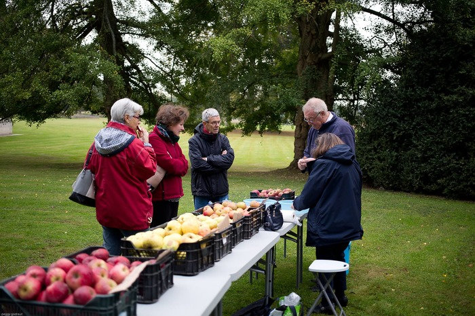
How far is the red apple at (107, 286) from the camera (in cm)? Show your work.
Edge pixels: (94, 285), (117, 285)
True size ~ 11.4 cm
Apparent size = 117 - 94 = 23 px
Focal length ~ 510 px
Depth = focal length * true size / apparent size = 510 * 11.4 / 23 = 252.8 cm
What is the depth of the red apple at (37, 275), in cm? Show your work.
Edge pixels: (26, 269), (44, 280)
True size ~ 11.1 cm
Apparent size = sqrt((44 - 26)**2 + (280 - 269)**2) = 21 px
Depth = focal length * true size / apparent size = 510 * 11.1 / 21 = 269.6 cm
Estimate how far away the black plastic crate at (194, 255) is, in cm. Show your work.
Edge pixels: (173, 257), (215, 257)
True size ~ 29.3 cm
Apparent size = 215 - 173 = 42 px
Depth = focal length * true size / apparent size = 510 * 29.3 / 42 = 355.8 cm
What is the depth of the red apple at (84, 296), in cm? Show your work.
Edge pixels: (72, 294), (96, 294)
True size ~ 11.5 cm
Apparent size = 96 - 72 = 24 px
Depth = focal length * true size / apparent size = 510 * 11.5 / 24 = 244.4 cm
